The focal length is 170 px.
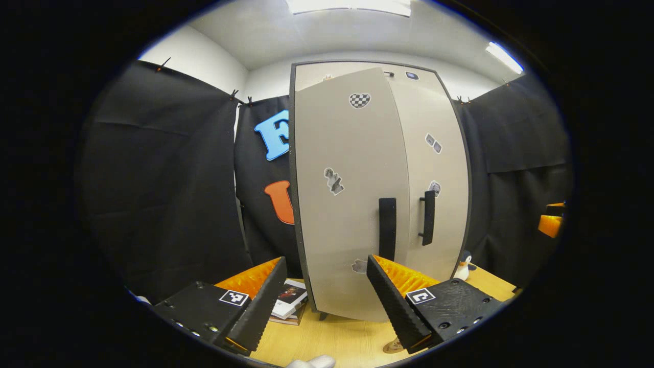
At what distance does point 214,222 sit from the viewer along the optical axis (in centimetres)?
73.4

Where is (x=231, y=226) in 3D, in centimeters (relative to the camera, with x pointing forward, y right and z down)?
(85.8, -58.4, 27.8)

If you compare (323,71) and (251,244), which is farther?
(251,244)

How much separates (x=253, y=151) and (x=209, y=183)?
371 millimetres

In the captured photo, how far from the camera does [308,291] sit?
40.4 centimetres

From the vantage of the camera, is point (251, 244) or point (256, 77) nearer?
point (251, 244)

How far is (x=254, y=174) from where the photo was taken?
0.955 meters

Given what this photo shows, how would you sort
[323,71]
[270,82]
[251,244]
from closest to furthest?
[323,71], [251,244], [270,82]

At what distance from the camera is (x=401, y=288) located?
8.1 centimetres

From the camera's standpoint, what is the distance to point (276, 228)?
95.6cm

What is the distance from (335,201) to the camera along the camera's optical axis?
1.172ft

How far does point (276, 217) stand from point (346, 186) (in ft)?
2.423

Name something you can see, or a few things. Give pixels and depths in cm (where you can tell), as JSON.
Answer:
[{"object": "square black-and-white marker", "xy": [234, 297], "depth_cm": 5.9}, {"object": "handle", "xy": [387, 227]}, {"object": "white glove", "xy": [311, 362]}]

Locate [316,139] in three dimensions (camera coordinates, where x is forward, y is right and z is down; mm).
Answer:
(363, -23, -124)

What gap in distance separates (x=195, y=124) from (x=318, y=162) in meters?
0.766

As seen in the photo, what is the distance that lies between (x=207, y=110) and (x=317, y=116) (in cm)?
77.3

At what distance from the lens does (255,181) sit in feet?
3.134

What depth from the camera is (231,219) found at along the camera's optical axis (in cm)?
86.0
